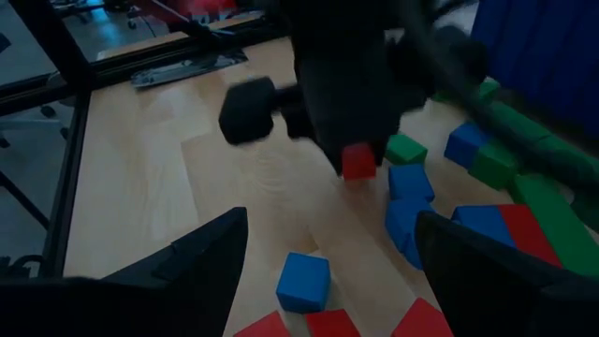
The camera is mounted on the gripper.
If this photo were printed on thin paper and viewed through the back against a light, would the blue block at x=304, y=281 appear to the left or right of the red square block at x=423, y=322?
right
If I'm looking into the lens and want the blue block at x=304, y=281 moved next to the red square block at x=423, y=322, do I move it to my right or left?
left
